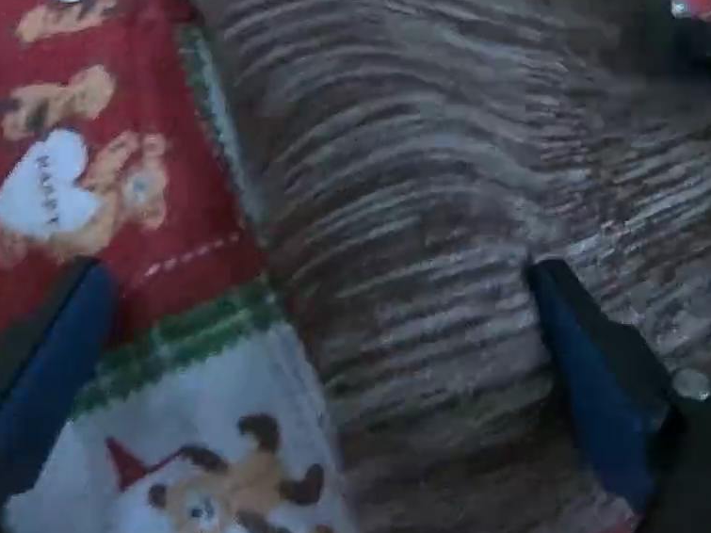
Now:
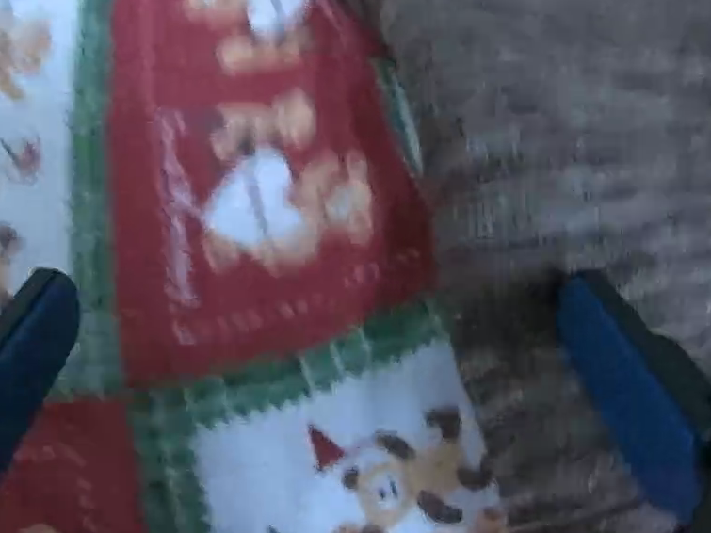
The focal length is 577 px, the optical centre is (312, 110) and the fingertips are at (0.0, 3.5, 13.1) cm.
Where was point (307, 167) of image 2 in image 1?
[103, 147]
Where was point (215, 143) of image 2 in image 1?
[7, 125]
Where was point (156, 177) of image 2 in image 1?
out of view
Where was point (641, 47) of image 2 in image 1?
out of view
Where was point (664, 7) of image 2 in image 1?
out of view
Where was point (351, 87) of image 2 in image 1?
[155, 57]
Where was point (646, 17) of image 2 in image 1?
out of view
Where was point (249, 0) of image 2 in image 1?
out of view
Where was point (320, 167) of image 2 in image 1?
[117, 146]
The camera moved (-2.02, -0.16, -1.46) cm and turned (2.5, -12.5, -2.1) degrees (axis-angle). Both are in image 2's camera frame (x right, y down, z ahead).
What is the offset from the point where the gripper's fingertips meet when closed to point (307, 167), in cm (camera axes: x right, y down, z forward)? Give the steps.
In image 1: (103, 147)
Lens distortion: too large to triangulate
Estimated depth ≈ 15.8 cm
Right of the camera = (x - centre x) * depth / focal length = (307 - 312) * 15.8 / 577 = -0.1 cm
Down from the camera = (y - centre y) * depth / focal length = (167 - 110) * 15.8 / 577 = 1.6 cm
From the fingertips = (right, down, depth) - fingertips = (-0.1, 1.6, 15.8) - (0.0, 3.5, 13.1) = (-0.1, -1.9, 2.7) cm
Between the fingers? no
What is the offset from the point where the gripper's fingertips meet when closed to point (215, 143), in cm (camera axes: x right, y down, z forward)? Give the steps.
In image 1: (7, 125)
Lens distortion: too large to triangulate
Estimated depth ≈ 16.1 cm
Right of the camera = (x - centre x) * depth / focal length = (215 - 312) * 16.1 / 577 = -2.7 cm
Down from the camera = (y - centre y) * depth / focal length = (143 - 110) * 16.1 / 577 = 0.9 cm
From the fingertips = (right, down, depth) - fingertips = (-2.7, 0.9, 16.1) - (0.0, 3.5, 13.1) = (-2.7, -2.6, 3.0) cm
Between the fingers? no
